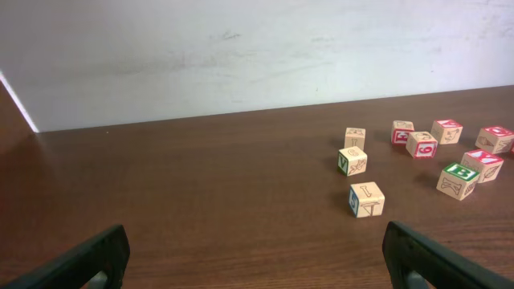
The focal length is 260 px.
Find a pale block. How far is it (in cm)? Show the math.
Pixel: (366, 201)
Edge pixels: (348, 201), (383, 197)
Apparent span = sqrt((383 - 348)**2 + (201 - 197)**2) = 35 px
Real span ~ 4.2 cm
Depth = focal length * real span / apparent span = 260 * 4.2 / 35 = 31.2 cm
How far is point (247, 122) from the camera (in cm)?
59.3
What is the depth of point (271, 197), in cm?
37.4
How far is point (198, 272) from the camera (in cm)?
28.3
